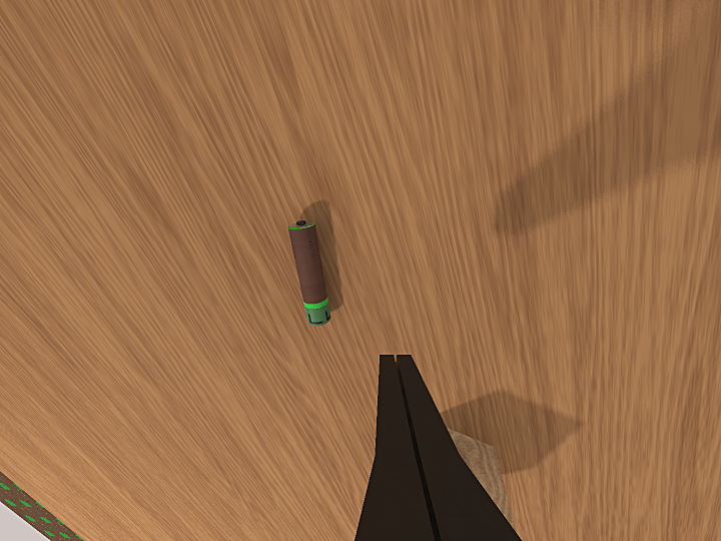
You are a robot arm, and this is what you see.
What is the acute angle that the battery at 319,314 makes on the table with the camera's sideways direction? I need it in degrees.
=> around 84°
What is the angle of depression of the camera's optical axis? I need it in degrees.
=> around 63°
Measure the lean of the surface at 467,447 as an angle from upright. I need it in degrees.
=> around 0°
